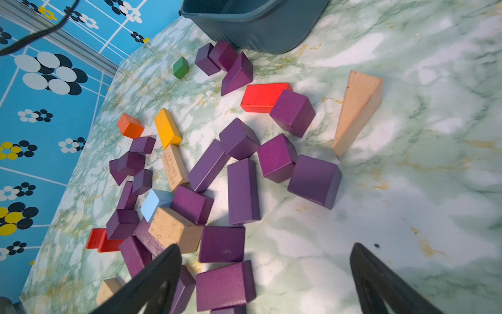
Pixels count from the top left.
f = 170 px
Input: Work out the camera-relative left/right, up/down and forward/back move that takes the small purple cube at [238, 136] to the spot where the purple brick at [243, 184] is. Roughly is fine.
Output: Right 0in, down 2in and back 0in.
Input: Is the purple brick at [243, 184] narrow enough for a 0.7in grip?
Output: No.
